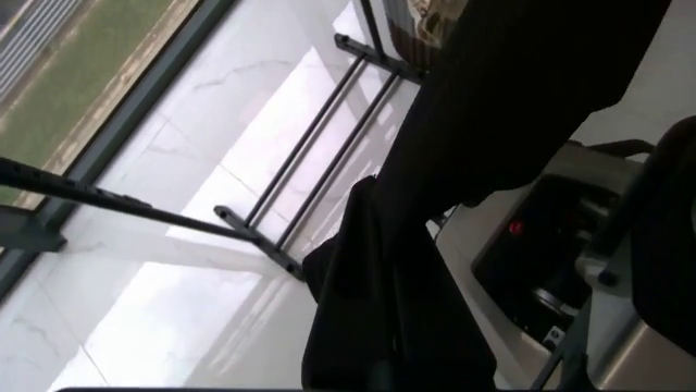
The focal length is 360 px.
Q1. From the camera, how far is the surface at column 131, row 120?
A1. About 89.1 cm.

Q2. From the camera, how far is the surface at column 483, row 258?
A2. About 61.9 cm.

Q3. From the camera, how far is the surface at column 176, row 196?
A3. About 85.8 cm.

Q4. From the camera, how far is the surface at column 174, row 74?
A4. About 91.5 cm.

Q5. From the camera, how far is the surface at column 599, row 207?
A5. About 63.8 cm.

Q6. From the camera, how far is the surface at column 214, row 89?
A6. About 89.6 cm.

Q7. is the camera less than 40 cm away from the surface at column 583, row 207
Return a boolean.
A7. False

